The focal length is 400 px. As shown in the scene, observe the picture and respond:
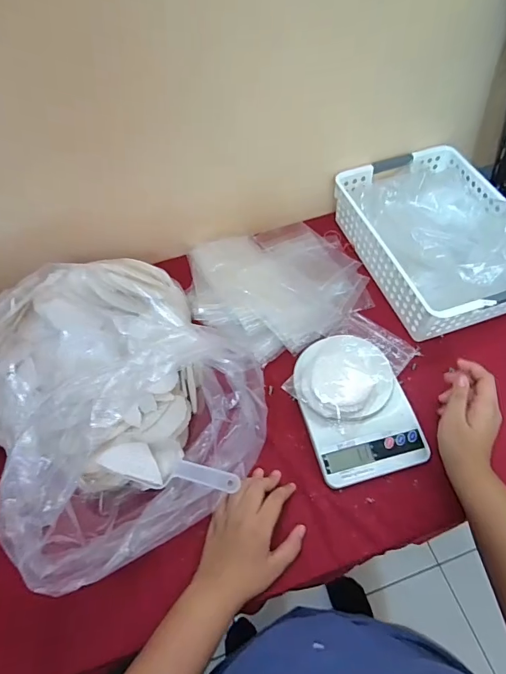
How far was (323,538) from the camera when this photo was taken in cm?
44.4

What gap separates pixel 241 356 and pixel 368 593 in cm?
98.8

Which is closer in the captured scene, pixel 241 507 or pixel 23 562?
pixel 23 562

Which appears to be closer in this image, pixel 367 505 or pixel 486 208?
pixel 367 505

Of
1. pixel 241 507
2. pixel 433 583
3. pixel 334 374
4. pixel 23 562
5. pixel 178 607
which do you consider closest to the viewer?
pixel 23 562

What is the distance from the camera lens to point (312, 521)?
0.453m

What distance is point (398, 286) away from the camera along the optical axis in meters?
0.562

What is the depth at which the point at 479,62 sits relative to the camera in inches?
23.58

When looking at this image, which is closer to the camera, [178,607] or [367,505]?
[178,607]

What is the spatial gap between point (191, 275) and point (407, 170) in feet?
1.302

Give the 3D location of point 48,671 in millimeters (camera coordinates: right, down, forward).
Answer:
(-214, 351, 424)

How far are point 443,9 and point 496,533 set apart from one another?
2.161 feet

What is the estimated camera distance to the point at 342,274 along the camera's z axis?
63.0cm

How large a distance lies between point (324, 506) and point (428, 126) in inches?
23.49

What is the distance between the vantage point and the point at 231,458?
0.469m

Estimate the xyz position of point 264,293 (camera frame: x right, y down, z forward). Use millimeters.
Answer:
(17, -62, 580)

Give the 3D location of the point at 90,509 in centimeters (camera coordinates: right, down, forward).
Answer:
(-16.7, 17.8, 41.6)

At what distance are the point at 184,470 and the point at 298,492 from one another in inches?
5.29

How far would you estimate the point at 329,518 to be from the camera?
1.479ft

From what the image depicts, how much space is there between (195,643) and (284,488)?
0.164m

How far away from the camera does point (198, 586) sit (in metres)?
0.393

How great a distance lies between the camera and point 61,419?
340mm

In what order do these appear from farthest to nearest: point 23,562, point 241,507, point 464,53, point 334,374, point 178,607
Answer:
point 464,53, point 334,374, point 241,507, point 178,607, point 23,562
